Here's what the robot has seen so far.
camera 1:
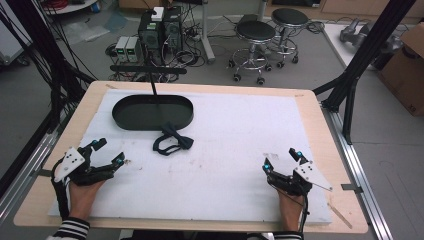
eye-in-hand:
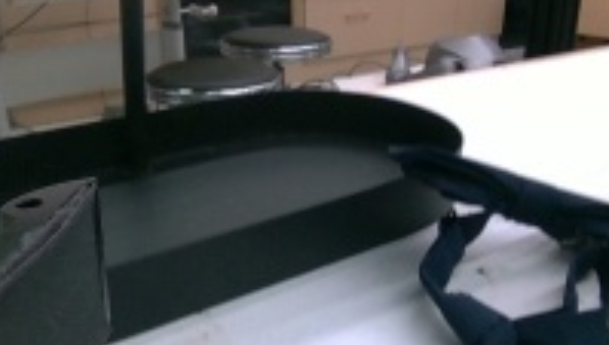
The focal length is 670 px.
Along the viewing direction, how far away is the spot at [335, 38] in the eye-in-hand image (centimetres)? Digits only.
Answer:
315
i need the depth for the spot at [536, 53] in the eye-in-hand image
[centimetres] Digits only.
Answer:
158
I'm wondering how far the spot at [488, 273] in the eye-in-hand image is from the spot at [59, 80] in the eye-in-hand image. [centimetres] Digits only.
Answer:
181
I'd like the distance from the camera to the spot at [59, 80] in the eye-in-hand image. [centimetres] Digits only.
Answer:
188
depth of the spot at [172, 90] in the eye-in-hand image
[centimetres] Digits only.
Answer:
145
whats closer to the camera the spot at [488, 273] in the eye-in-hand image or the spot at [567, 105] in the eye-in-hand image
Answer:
spot at [488, 273] in the eye-in-hand image
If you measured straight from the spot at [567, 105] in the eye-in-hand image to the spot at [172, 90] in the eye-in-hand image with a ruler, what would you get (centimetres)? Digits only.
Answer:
107
